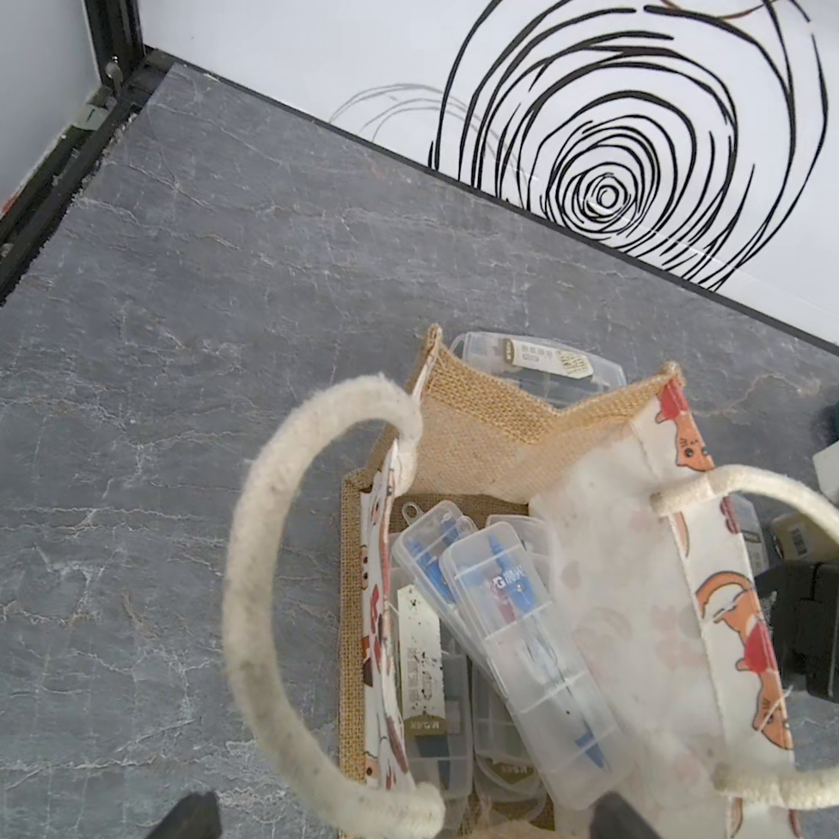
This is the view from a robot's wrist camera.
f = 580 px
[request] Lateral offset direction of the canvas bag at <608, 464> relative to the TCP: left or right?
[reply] right
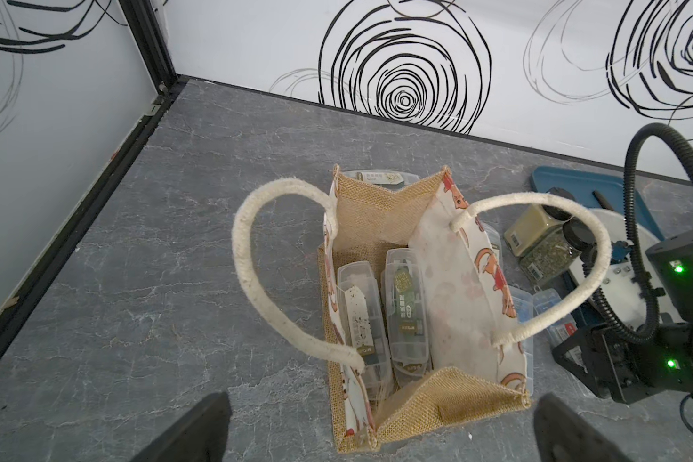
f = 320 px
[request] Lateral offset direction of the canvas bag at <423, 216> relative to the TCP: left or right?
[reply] right
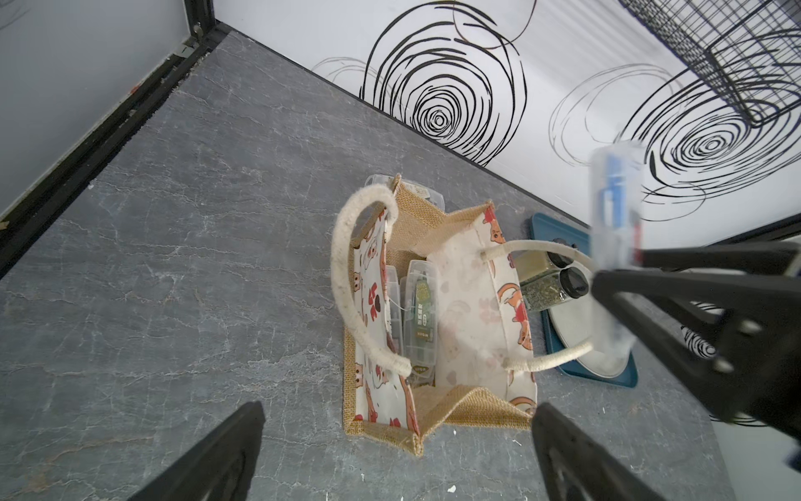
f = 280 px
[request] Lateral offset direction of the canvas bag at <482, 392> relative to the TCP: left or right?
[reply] right
